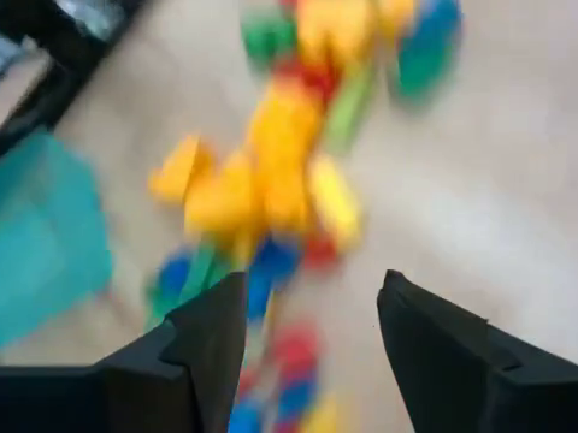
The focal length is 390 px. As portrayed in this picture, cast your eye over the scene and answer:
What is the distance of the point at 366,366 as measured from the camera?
0.30 m

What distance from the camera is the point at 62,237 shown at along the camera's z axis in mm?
457

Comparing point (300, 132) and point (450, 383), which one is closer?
point (450, 383)

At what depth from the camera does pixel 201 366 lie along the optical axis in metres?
0.06

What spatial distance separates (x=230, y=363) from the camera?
0.08 metres

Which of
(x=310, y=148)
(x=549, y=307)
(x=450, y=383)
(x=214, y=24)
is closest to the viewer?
(x=450, y=383)

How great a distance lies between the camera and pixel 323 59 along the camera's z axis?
13.81 inches

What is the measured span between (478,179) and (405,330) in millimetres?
262

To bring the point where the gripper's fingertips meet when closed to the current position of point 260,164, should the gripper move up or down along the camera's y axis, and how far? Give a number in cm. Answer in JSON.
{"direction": "up", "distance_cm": 6.6}

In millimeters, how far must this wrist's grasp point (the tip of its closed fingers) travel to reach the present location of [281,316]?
239

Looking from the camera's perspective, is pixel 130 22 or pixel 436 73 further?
pixel 130 22

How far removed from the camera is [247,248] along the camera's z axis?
0.33 meters

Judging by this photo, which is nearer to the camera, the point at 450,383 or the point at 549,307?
the point at 450,383

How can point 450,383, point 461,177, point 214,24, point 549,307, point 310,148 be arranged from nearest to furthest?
1. point 450,383
2. point 549,307
3. point 461,177
4. point 310,148
5. point 214,24

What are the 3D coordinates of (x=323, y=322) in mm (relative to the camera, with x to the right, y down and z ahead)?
(28, 89, 326)

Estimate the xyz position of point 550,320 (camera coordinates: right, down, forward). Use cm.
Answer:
(18.0, 7.2, 27.0)

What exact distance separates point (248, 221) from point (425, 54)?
0.689 ft

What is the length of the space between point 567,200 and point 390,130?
145 mm

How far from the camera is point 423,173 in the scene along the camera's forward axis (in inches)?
12.98

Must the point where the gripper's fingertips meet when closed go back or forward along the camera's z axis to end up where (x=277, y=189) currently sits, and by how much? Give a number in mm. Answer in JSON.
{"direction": "forward", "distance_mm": 214}

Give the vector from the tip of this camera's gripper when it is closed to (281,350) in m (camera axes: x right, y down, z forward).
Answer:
(-0.014, 0.088, 0.199)

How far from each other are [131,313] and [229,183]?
0.599 feet

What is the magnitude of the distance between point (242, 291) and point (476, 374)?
5.2 centimetres

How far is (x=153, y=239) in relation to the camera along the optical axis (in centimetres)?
41.4

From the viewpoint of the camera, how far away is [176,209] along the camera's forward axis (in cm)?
41.4

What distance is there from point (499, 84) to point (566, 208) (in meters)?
0.12

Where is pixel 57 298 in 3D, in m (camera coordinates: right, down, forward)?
(-0.260, 0.092, 0.425)
